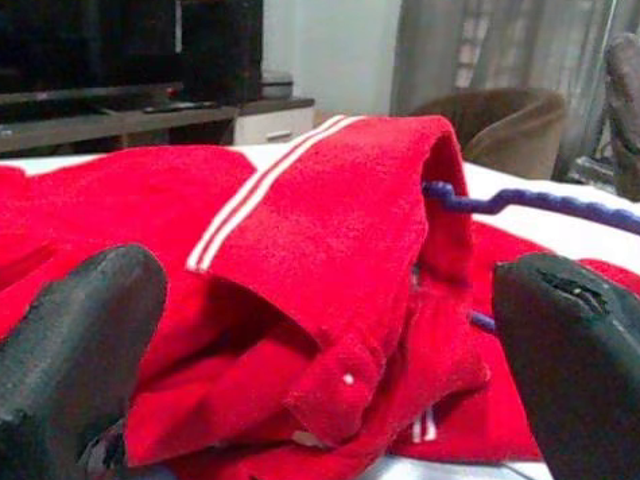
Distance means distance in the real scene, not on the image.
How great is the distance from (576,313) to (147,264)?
6.8 centimetres

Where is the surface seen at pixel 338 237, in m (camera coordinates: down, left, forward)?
(-0.001, -0.005, 0.168)

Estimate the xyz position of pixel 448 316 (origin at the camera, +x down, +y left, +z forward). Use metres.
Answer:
(0.029, -0.048, 0.213)

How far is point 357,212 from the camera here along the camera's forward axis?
0.580ft

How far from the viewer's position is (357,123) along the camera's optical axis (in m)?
0.227

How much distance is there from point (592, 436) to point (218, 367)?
120mm

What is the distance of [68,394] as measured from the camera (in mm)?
64

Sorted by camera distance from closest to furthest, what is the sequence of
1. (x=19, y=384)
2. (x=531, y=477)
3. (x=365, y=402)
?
(x=19, y=384) < (x=365, y=402) < (x=531, y=477)

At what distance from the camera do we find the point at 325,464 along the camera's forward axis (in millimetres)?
163

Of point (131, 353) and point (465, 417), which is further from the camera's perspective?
point (465, 417)

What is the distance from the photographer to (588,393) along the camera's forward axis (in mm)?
76

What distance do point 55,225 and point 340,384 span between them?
0.575 ft

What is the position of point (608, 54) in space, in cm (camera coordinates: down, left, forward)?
(-30.5, -47.2, 92.9)

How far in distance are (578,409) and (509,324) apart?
0.85 inches

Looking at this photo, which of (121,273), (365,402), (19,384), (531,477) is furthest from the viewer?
(531,477)

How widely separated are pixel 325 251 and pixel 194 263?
0.125ft

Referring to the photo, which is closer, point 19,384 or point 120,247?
point 19,384

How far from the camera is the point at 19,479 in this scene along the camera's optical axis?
5.9cm

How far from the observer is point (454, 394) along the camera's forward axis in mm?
219

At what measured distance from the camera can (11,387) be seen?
0.059m

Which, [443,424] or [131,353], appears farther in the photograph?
[443,424]

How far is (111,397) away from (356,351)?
0.077 meters

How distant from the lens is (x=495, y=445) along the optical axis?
20.0 centimetres
